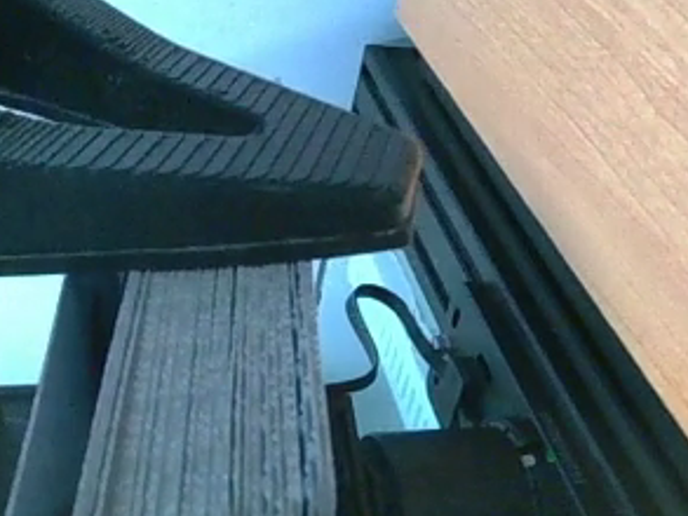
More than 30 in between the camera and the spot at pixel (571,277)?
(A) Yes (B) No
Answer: (B)
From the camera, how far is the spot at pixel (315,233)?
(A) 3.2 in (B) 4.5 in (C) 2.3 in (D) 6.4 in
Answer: (A)
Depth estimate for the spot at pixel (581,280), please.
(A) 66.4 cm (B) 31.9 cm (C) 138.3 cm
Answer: (B)
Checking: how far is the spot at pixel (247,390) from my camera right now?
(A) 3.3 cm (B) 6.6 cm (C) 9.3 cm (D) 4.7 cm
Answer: (B)
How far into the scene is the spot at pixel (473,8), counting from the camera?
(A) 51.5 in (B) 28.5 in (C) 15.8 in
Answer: (C)
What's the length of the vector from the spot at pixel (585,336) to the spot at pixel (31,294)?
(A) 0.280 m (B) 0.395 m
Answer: (B)
